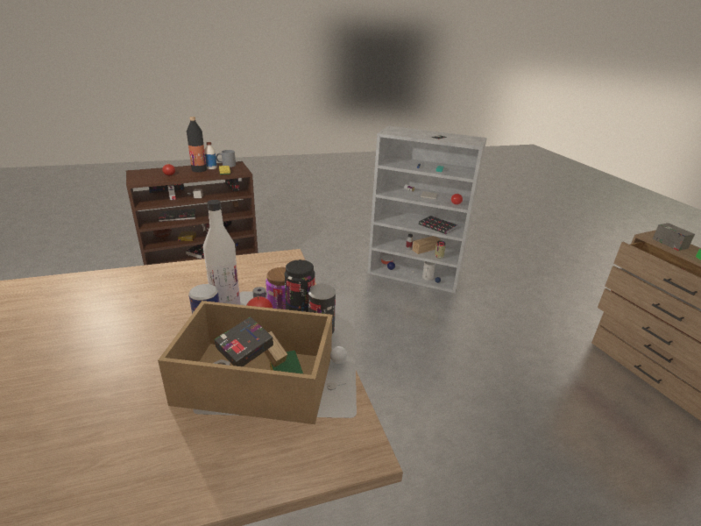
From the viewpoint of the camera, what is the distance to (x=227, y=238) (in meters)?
1.07

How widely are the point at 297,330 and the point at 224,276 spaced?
0.825ft

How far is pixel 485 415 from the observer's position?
194.4cm

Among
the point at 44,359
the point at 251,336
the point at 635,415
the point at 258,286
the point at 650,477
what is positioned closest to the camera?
the point at 251,336

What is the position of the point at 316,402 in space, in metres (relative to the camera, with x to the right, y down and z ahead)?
(-0.065, 0.271, 0.845)

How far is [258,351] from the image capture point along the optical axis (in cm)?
88.3

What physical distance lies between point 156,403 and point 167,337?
21.1 centimetres

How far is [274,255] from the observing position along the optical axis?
144.2 centimetres

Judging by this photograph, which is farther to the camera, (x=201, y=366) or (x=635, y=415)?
(x=635, y=415)

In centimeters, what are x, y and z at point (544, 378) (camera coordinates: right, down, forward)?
(96.4, 57.3, 216.8)

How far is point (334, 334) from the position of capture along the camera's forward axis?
3.596 ft

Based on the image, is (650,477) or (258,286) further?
(650,477)

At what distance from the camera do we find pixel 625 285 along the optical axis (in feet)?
6.81

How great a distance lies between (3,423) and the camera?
82.4 cm

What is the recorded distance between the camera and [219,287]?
1.11 m

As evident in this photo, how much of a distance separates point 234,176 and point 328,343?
1.90 metres

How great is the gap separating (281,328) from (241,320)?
0.309 feet
